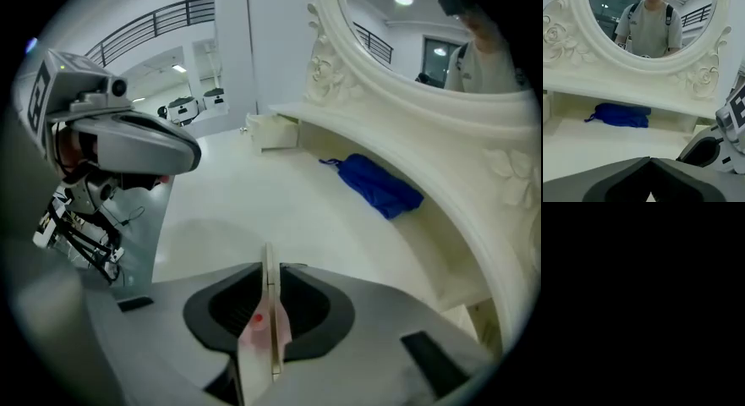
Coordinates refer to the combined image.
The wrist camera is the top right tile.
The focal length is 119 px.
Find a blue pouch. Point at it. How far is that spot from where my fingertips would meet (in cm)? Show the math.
Where the fingertips would meet: at (659, 150), depth ≈ 11.0 cm
Blue pouch: at (619, 115), depth ≈ 31.7 cm
Forward = object depth - fingertip depth = 31.7 - 11.0 = 20.7 cm
Right of the fingertips ≈ -9.3 cm
Down from the fingertips ≈ 0.2 cm
Distance = √(forward² + right² + down²) = √(20.7² + (-9.3)² + 0.2²) = 22.7 cm
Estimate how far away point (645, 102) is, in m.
0.280
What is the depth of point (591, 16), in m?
0.271
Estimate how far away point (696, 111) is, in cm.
31.7
